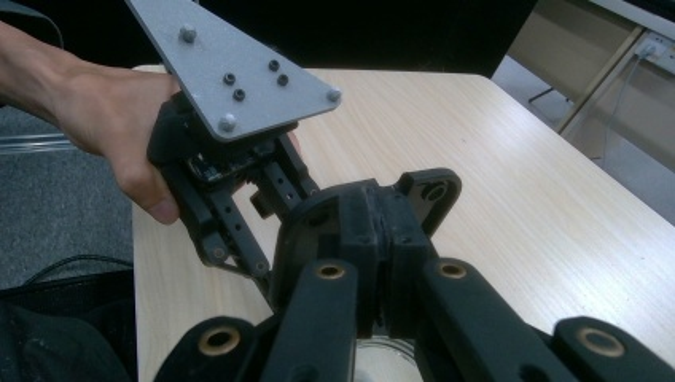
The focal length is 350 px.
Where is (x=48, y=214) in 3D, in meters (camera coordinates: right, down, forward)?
(-0.816, 0.066, 0.972)

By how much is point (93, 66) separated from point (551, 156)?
543 mm

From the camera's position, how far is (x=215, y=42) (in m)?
0.132

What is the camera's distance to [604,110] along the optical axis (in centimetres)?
152.9

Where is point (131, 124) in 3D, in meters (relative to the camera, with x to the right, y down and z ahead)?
(-0.099, -0.032, 0.166)

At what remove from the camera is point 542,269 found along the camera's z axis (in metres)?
0.334

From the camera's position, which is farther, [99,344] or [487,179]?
[487,179]

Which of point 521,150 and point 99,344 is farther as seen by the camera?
point 521,150

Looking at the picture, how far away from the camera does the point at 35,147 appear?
3.693 feet

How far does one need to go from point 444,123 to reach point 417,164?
12.3cm

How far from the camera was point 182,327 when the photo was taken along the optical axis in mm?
221

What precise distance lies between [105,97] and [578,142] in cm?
195.4

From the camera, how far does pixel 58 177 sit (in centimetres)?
106.6

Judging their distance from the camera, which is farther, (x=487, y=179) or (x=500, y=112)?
(x=500, y=112)

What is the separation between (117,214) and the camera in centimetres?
102.2

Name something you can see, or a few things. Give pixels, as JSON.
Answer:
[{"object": "clear container", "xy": [382, 358]}]

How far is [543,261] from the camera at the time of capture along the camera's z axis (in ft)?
1.119

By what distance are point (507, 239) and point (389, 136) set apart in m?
0.182
